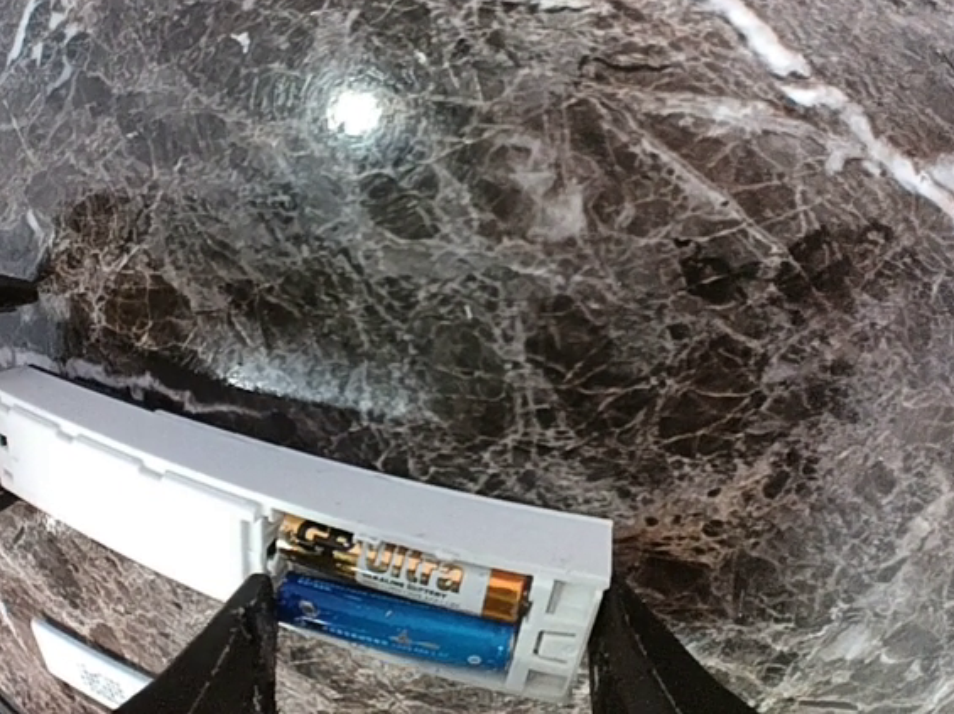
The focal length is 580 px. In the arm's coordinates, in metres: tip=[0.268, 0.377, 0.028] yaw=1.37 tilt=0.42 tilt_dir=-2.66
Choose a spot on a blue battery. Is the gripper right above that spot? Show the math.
Blue battery: pixel (395, 622)
Where the gripper would land: (432, 603)
Gap right in the image ≈ -0.004 m
Gap up in the image ≈ 0.001 m
Image right, in the arm's axes = (cos(yaw), sin(yaw)) = (cos(1.37), sin(1.37)) = (0.199, 0.980)
Image up, in the arm's axes = (-sin(yaw), cos(yaw)) = (-0.980, 0.199)
Move = gap right × image right + gap up × image up = -0.004 × (0.199, 0.980) + 0.001 × (-0.980, 0.199) = (-0.002, -0.004) m
Goal = tip + move = (0.268, 0.377) + (-0.002, -0.004) = (0.266, 0.373) m
Length of the move = √((-0.002)² + (-0.004)²) = 0.004 m
Lined up (within 0.02 m)? 0.004 < 0.02, so yes
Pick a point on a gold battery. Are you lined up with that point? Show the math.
Gold battery: pixel (404, 566)
Where the gripper would land: (432, 603)
Gap right in the image ≈ -0.003 m
Gap up in the image ≈ 0.012 m
Image right, in the arm's axes = (cos(yaw), sin(yaw)) = (cos(1.37), sin(1.37)) = (0.199, 0.980)
Image up, in the arm's axes = (-sin(yaw), cos(yaw)) = (-0.980, 0.199)
Move = gap right × image right + gap up × image up = -0.003 × (0.199, 0.980) + 0.012 × (-0.980, 0.199) = (-0.012, -0.001) m
Goal = tip + move = (0.268, 0.377) + (-0.012, -0.001) = (0.256, 0.376) m
Length of the move = √((-0.012)² + (-0.001)²) = 0.012 m
Lined up (within 0.02 m)? 0.012 < 0.02, so yes
